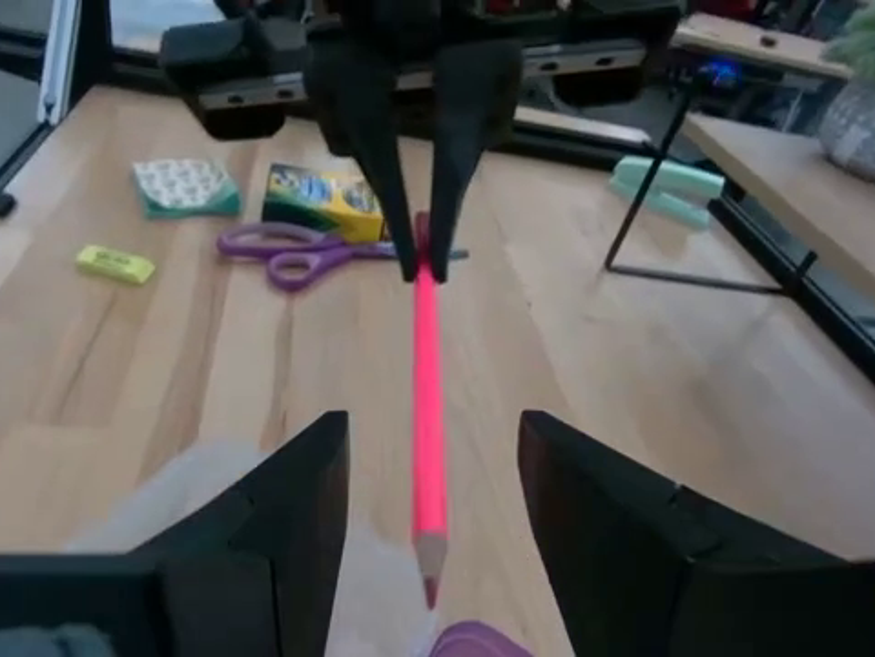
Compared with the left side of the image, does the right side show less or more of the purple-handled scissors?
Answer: less
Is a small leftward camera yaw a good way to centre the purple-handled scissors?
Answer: yes
